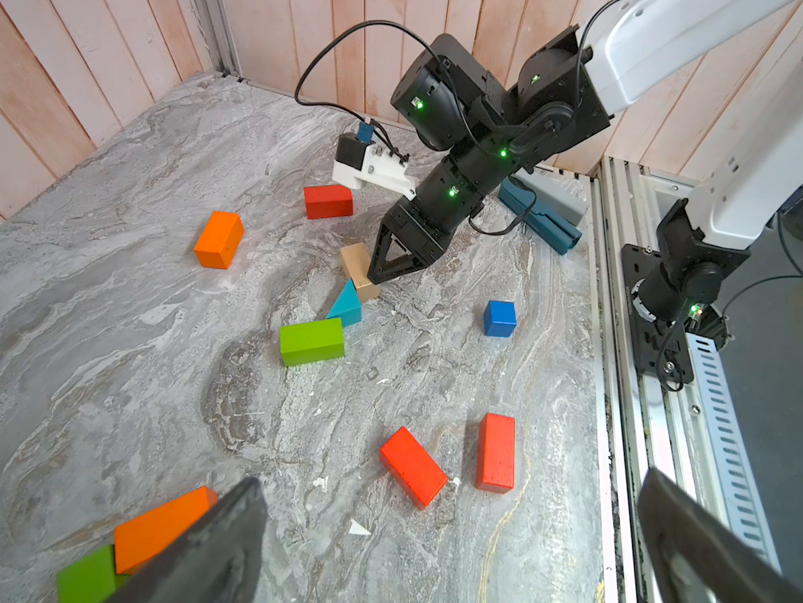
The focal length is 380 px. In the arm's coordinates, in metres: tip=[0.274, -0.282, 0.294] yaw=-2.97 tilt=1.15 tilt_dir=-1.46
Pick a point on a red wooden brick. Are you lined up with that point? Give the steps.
Red wooden brick: pixel (402, 454)
Spot straight below the gripper: (407, 562)
Gap right in the image ≈ -0.010 m
Gap up in the image ≈ 0.071 m
Image right, in the arm's axes = (cos(yaw), sin(yaw)) = (cos(-2.97), sin(-2.97)) = (-0.985, -0.171)
Image up, in the arm's axes = (-sin(yaw), cos(yaw)) = (0.171, -0.985)
Move = gap right * image right + gap up * image up = -0.010 * (-0.985, -0.171) + 0.071 * (0.171, -0.985) = (0.022, -0.068) m
New position = tip + move = (0.274, -0.282) + (0.022, -0.068) = (0.296, -0.350) m
Distance to move = sqrt(0.022^2 + (-0.068)^2) = 0.071 m
Lined up (within 0.02 m)? 0.071 >= 0.02, so no
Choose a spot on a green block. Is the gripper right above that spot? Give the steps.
Green block: pixel (312, 341)
Spot straight below the gripper: (407, 562)
Gap right in the image ≈ -0.106 m
Gap up in the image ≈ 0.165 m
Image right, in the arm's axes = (cos(yaw), sin(yaw)) = (cos(-2.97), sin(-2.97)) = (-0.985, -0.171)
Image up, in the arm's axes = (-sin(yaw), cos(yaw)) = (0.171, -0.985)
Move = gap right * image right + gap up * image up = -0.106 * (-0.985, -0.171) + 0.165 * (0.171, -0.985) = (0.133, -0.144) m
New position = tip + move = (0.274, -0.282) + (0.133, -0.144) = (0.407, -0.426) m
Distance to move = sqrt(0.133^2 + (-0.144)^2) = 0.196 m
Lined up (within 0.02 m)? 0.196 >= 0.02, so no
